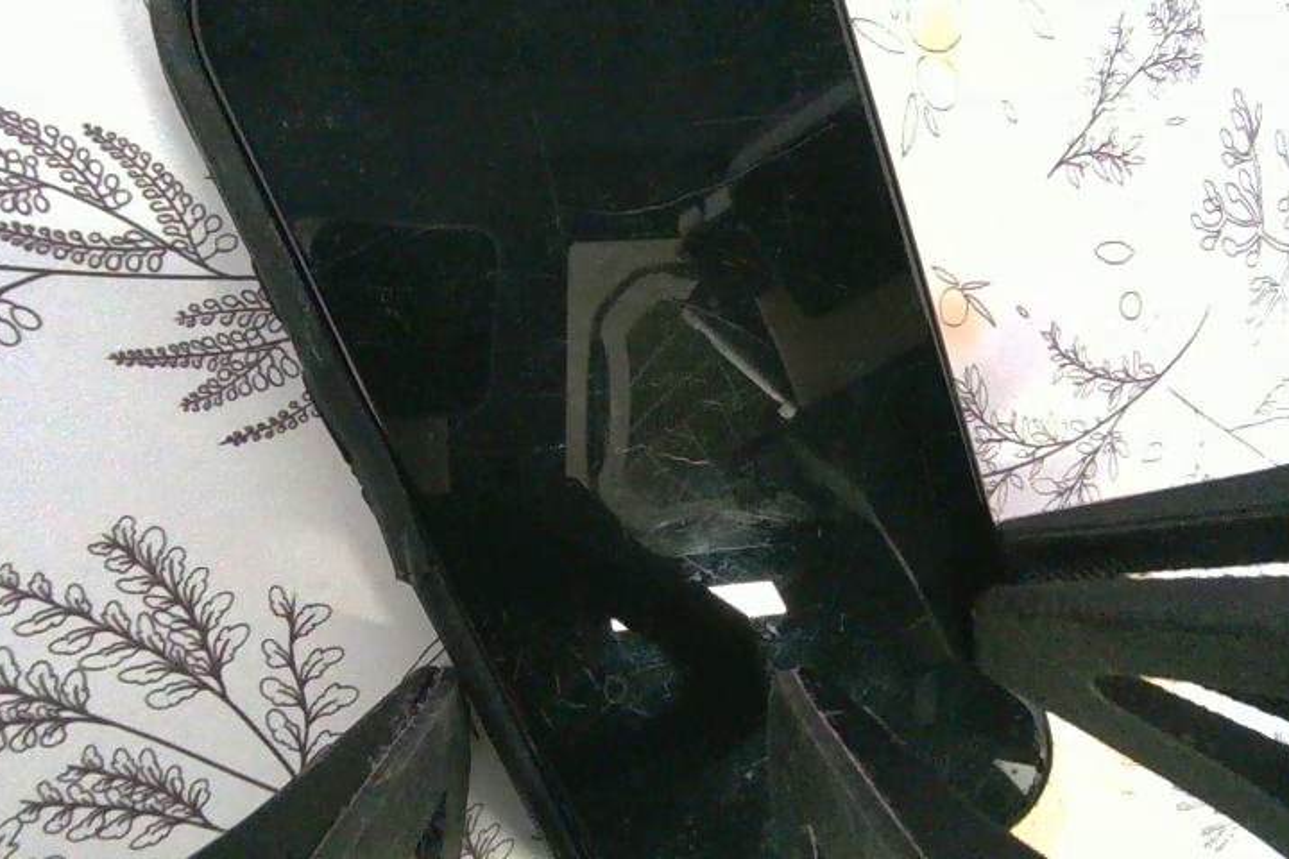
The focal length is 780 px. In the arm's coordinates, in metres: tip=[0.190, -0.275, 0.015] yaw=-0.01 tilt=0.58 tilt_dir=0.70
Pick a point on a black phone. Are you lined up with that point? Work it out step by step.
Black phone: at (557, 192)
Spot straight below the gripper: (618, 705)
Gap right in the picture ≈ -0.008 m
Gap up in the picture ≈ 0.061 m
Picture right, in the arm's axes = (cos(yaw), sin(yaw)) = (cos(-0.01), sin(-0.01)) = (1.000, -0.010)
Picture up, in the arm's axes = (-sin(yaw), cos(yaw)) = (0.010, 1.000)
Move = gap right × picture right + gap up × picture up = -0.008 × (1.000, -0.010) + 0.061 × (0.010, 1.000) = (-0.007, 0.061) m
Target = tip + move = (0.190, -0.275) + (-0.007, 0.061) = (0.183, -0.214) m
Length of the move = √((-0.007)² + 0.061²) = 0.061 m
Lined up (within 0.02 m)? 0.061 ≥ 0.02, so no
